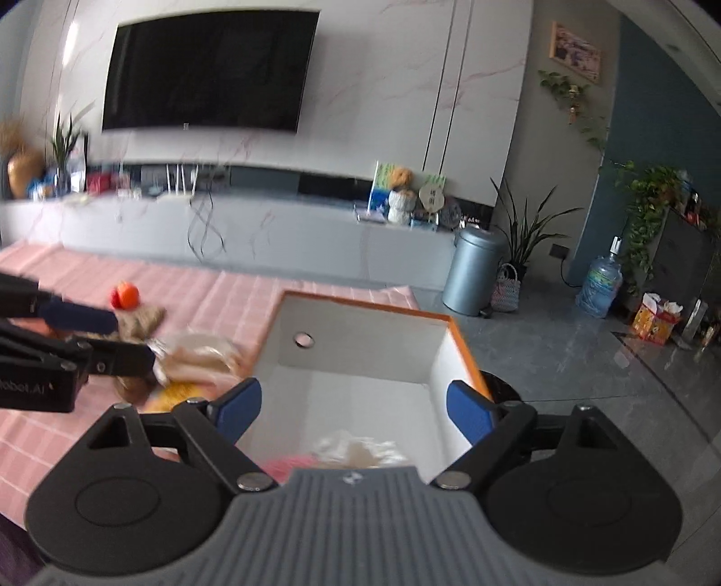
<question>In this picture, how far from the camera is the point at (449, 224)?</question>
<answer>Approximately 70 in</answer>
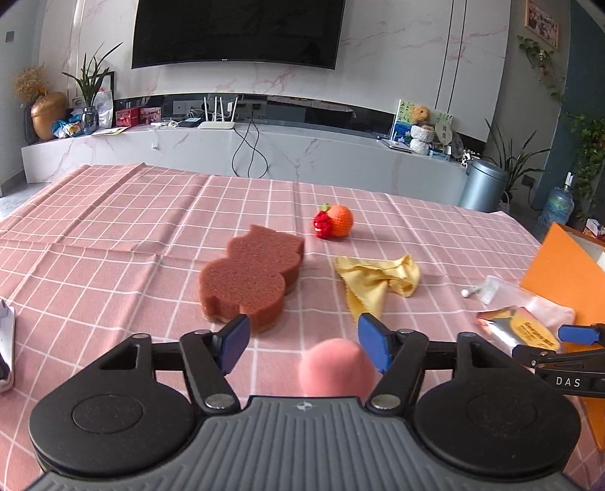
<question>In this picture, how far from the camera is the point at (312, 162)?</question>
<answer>Approximately 57 in</answer>
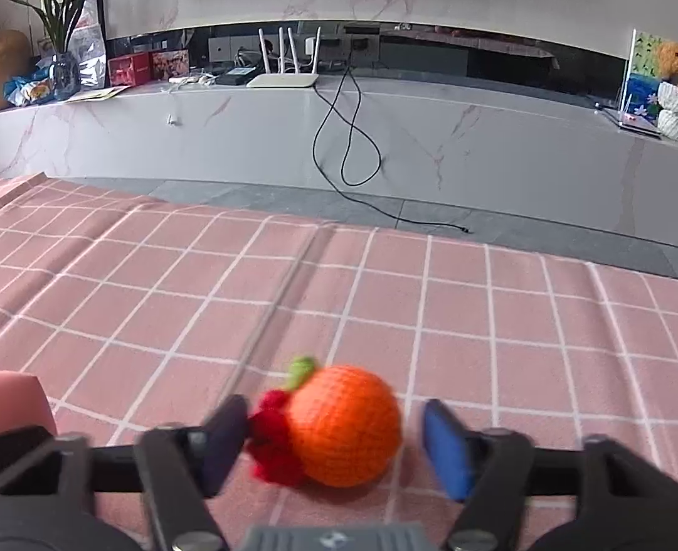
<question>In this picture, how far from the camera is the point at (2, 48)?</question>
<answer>Approximately 58 in</answer>
